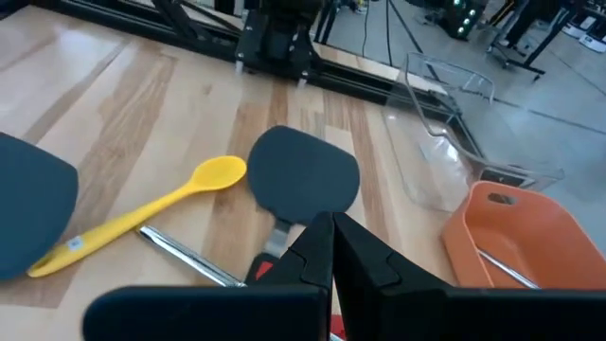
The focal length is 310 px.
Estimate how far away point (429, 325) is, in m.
0.04
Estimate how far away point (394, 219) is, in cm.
38.4
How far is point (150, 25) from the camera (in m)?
0.48
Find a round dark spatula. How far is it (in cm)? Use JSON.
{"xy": [304, 173], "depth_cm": 35.1}
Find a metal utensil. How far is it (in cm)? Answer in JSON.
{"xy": [507, 270], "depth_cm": 34.2}
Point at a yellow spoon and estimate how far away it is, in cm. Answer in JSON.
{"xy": [218, 173], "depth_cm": 32.7}
